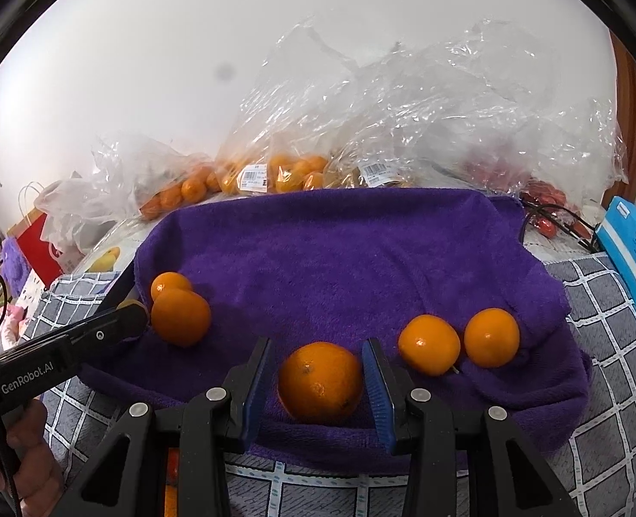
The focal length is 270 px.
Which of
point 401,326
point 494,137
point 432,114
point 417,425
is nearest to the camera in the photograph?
point 417,425

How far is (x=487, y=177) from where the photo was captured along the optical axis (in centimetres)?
22.8

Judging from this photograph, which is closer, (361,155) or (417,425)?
(417,425)

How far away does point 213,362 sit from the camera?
150 millimetres

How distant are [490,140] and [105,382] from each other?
0.361m

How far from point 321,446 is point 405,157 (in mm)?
260

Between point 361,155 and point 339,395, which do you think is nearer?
point 339,395

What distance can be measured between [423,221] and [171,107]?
455 millimetres

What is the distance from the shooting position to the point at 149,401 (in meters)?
0.099

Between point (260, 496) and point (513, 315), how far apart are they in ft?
0.585

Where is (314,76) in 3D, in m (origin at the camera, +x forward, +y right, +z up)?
(0.272, -0.004, 0.226)

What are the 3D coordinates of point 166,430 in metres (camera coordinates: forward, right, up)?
(0.058, -0.046, -0.051)

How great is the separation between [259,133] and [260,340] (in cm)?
30.0

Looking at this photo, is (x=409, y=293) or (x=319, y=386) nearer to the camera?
(x=319, y=386)

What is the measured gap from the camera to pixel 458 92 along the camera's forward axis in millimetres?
184

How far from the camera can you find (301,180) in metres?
0.306

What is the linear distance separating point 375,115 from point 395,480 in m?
0.320

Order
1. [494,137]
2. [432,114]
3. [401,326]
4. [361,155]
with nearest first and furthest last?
[401,326], [494,137], [432,114], [361,155]

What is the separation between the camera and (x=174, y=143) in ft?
1.359

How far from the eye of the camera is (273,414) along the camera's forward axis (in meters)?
0.120

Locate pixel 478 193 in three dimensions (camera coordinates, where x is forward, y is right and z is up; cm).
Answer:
(20.7, 14.8, 6.3)

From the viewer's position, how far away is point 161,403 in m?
0.098

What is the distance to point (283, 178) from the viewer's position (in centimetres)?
30.3
